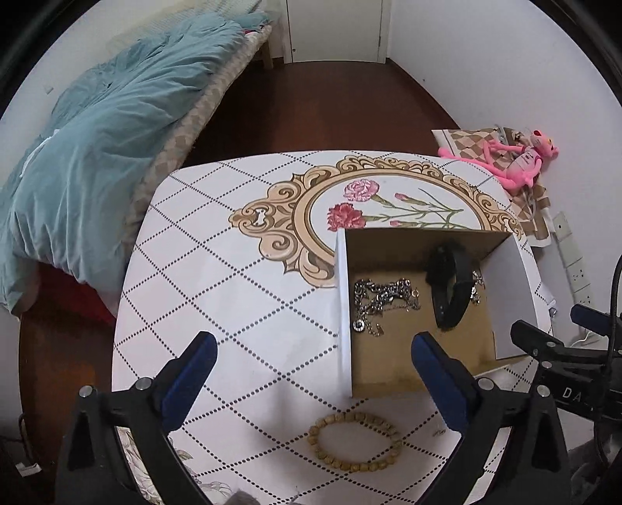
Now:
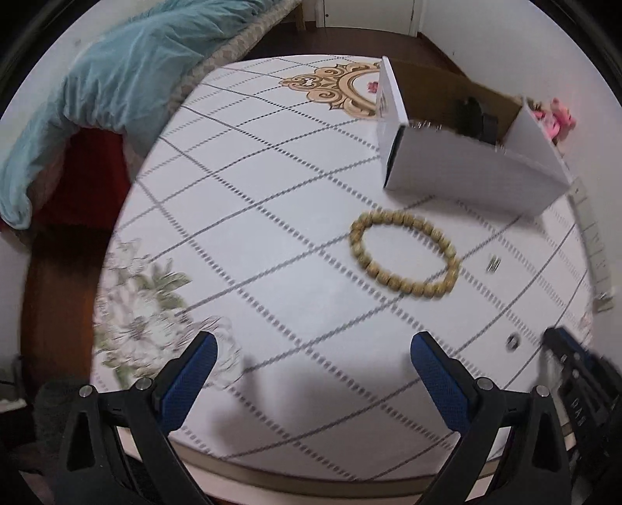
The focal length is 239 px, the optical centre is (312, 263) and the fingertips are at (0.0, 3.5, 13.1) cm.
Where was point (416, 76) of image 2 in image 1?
[375, 242]
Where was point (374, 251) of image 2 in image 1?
[329, 445]
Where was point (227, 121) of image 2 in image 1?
[181, 286]
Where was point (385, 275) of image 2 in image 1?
[338, 462]
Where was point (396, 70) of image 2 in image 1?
[350, 240]
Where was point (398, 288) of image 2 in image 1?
[348, 468]
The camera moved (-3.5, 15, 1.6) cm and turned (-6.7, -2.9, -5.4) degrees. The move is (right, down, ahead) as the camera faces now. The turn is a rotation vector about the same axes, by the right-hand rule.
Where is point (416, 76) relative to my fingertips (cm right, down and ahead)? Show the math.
Same point in image 1: (375, 242)
Lens distortion: too large to triangulate
Estimated depth ≈ 16.5 cm
Right of the camera ≈ 10.2 cm
Down from the camera ≈ -18.6 cm
Offset = (right, down, depth) − fingertips = (10.2, -18.6, 16.5) − (0.0, 3.5, 13.1) = (10.2, -22.1, 3.4) cm
Is that point where the fingertips would close? no
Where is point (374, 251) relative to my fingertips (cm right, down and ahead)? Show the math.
Same point in image 1: (329, 445)
Lens distortion: too large to triangulate
Estimated depth ≈ 16.7 cm
Right of the camera = (x − centre x) × depth / focal length = (374 − 312) × 16.7 / 239 = 4.3 cm
Down from the camera = (y − centre y) × depth / focal length = (251 − 263) × 16.7 / 239 = -0.8 cm
Offset = (right, down, depth) − fingertips = (4.3, -0.8, 16.7) − (0.0, 3.5, 13.1) = (4.3, -4.3, 3.6) cm
Is that point where the fingertips would close? no
